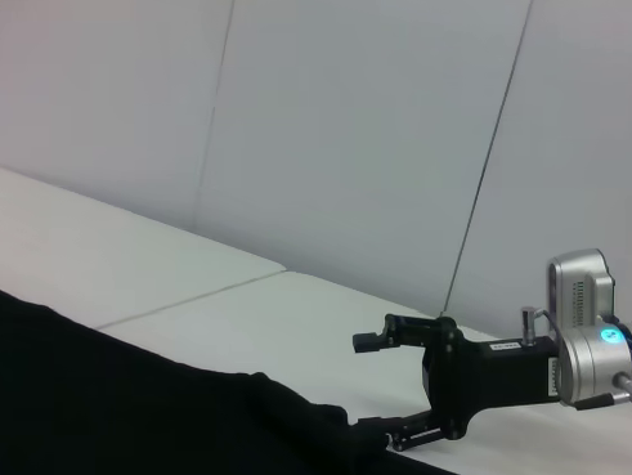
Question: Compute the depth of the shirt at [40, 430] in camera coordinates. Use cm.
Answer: Depth: 46.8 cm.

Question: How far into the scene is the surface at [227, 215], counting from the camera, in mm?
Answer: About 1016 mm.

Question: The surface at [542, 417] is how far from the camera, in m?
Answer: It's roughly 0.687 m from the lens.

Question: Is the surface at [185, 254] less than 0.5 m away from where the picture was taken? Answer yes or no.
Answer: No

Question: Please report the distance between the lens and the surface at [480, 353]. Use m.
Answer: Estimated at 0.528 m.

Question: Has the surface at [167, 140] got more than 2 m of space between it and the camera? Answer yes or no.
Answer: No

